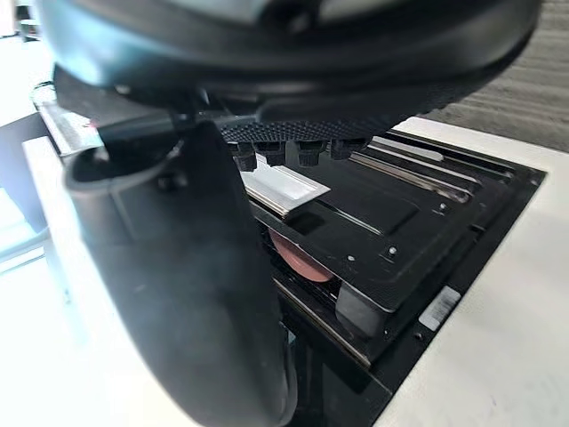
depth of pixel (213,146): 6 cm
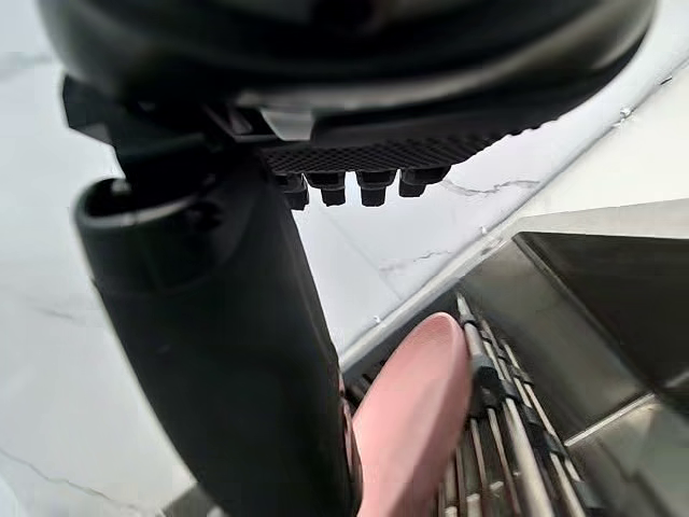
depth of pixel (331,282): 52 cm
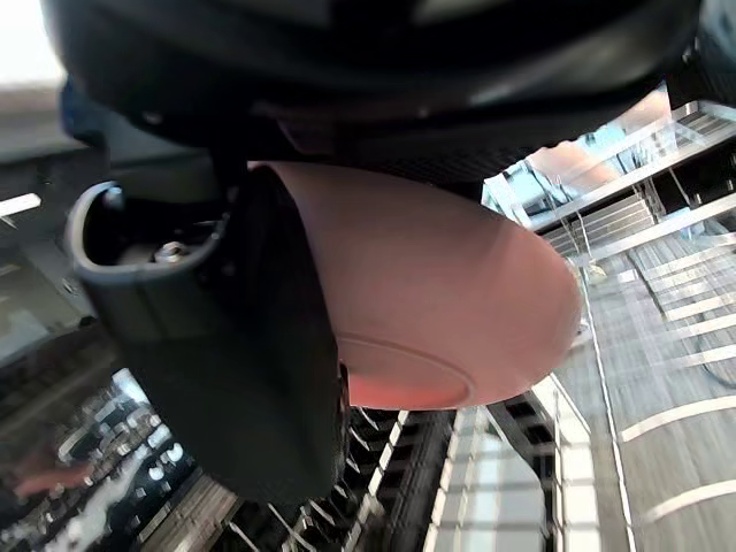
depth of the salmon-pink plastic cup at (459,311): 9 cm
